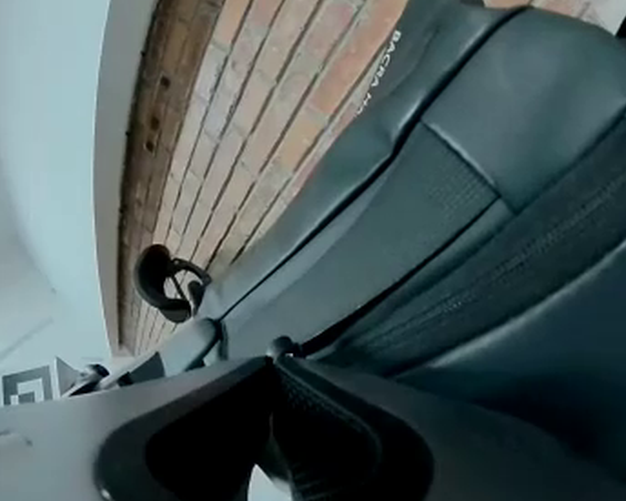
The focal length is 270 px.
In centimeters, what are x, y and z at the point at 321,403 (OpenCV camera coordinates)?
(0.3, 4.8, 8.2)

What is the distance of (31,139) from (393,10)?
1.22 m

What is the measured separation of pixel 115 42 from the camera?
0.36 m

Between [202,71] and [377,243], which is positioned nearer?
[377,243]

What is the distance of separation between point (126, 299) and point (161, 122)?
1204mm

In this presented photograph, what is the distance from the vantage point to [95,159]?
539mm

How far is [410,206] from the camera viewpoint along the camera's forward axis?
83 millimetres

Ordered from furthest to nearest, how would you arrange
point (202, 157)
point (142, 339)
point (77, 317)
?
point (77, 317), point (142, 339), point (202, 157)

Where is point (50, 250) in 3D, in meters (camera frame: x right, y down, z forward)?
(-1.673, 0.035, 1.301)

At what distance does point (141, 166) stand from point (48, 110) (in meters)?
0.34

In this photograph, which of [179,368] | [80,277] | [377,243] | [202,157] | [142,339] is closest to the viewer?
[377,243]

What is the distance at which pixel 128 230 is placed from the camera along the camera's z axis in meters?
0.91

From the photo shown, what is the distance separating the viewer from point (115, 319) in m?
1.51

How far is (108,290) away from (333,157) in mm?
1466

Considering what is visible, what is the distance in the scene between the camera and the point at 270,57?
392 millimetres

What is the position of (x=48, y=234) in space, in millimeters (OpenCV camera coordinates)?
(-1468, -63, 1123)

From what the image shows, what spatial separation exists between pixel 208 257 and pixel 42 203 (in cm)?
100.7

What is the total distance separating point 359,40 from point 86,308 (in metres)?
2.12

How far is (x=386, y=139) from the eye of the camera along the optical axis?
90mm

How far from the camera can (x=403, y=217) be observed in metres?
0.09

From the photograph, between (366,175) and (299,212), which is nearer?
(366,175)

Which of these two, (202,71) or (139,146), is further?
(139,146)

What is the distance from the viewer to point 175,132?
56.0 cm
